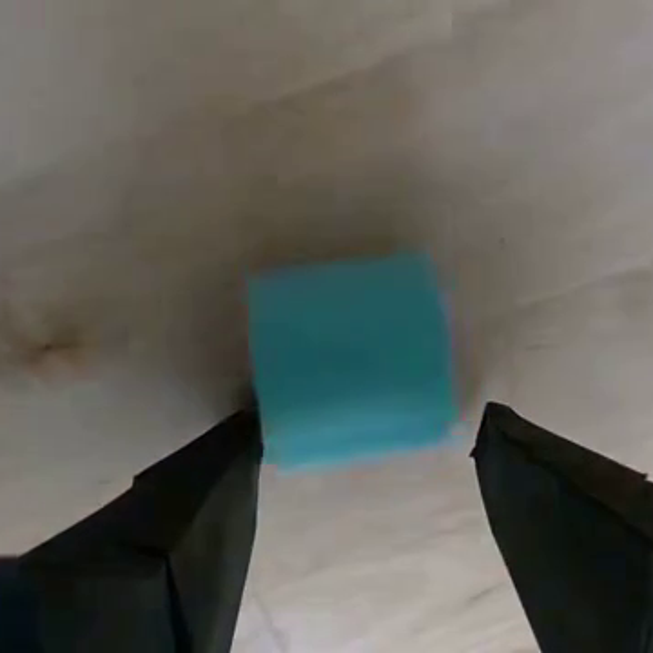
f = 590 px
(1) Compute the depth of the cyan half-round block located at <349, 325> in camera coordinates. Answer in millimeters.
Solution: Roughly 90 millimeters.
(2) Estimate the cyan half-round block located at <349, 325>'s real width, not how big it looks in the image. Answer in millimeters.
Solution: Roughly 30 millimeters.
